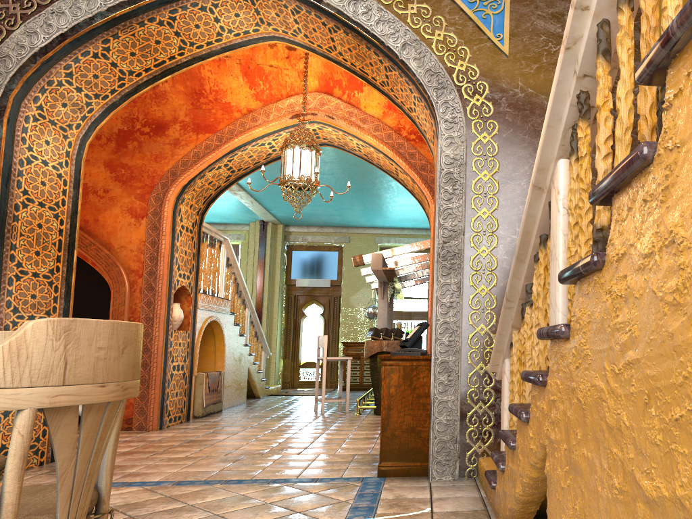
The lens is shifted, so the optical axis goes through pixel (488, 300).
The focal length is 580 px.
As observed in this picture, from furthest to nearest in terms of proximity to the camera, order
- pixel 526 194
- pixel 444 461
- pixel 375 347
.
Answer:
1. pixel 375 347
2. pixel 526 194
3. pixel 444 461

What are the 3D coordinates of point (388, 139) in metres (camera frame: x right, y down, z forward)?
(-1.43, -2.33, 8.30)

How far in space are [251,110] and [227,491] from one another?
5731 millimetres

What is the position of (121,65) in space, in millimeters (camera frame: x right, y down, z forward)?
(-3506, -2244, 5500)

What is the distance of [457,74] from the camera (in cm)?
520

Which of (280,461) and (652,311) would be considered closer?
(652,311)

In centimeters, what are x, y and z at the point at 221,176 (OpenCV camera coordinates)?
(-399, -187, 864)

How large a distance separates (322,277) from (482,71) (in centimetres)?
1162

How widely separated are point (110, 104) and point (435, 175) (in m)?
3.37

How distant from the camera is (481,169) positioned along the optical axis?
515 cm

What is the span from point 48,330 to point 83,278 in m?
8.66

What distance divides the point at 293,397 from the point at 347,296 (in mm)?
3686

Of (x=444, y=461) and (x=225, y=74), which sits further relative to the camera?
(x=225, y=74)

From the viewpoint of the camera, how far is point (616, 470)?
4.89 feet

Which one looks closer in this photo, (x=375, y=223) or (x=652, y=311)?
(x=652, y=311)

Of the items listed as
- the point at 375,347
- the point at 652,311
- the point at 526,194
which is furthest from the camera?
the point at 375,347

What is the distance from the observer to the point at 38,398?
1337 mm

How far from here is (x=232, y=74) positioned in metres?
7.88

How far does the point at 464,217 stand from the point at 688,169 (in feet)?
12.9

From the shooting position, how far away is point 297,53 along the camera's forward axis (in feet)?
25.5

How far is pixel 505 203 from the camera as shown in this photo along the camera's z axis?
5153 mm

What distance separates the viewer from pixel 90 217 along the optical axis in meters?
7.80

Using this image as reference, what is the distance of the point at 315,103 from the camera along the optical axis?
8.10 meters
